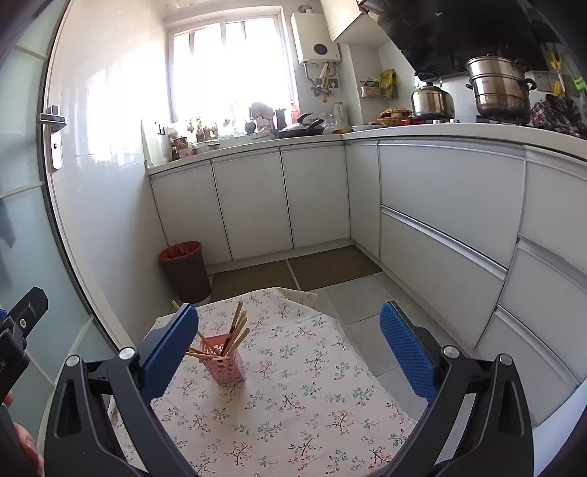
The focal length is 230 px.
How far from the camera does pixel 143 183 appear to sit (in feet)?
3.405

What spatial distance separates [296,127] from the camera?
4.422ft

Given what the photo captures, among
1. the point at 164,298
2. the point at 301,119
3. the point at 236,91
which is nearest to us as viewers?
the point at 164,298

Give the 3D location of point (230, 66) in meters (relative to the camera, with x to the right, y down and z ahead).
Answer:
(-0.513, -1.526, 1.478)

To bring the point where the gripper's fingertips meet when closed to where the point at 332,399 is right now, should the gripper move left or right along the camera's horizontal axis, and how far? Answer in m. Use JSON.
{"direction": "right", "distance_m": 0.087}

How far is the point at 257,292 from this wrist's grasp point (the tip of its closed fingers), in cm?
63.3

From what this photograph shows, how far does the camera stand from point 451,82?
2.360 feet

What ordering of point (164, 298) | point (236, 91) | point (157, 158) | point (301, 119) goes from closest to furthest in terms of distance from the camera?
point (164, 298), point (157, 158), point (301, 119), point (236, 91)

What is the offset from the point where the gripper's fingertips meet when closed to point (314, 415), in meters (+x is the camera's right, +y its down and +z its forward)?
(0.047, 0.300, 0.213)

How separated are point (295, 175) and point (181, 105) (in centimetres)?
125.5

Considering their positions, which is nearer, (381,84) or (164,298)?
(164,298)

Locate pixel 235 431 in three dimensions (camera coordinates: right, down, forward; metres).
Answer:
(-0.106, 0.368, 0.317)

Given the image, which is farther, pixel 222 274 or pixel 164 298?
pixel 222 274

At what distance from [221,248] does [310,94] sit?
1423mm

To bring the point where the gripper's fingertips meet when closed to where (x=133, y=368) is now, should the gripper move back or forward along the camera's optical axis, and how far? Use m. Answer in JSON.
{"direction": "back", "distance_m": 0.072}

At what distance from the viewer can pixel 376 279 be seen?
1.168 metres

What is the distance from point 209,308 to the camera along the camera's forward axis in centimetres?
68.6

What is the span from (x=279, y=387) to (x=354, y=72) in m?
1.888

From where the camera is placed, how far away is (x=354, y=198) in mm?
1323

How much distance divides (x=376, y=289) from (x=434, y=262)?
420 mm

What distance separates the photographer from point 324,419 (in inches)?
13.00

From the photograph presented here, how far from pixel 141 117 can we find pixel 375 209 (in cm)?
146.4

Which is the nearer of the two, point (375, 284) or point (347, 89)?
point (375, 284)

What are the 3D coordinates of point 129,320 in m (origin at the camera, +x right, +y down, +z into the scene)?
(-0.646, 0.316, 0.706)

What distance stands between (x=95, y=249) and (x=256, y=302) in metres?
0.617

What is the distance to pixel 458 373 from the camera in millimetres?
51

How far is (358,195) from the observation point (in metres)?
1.267
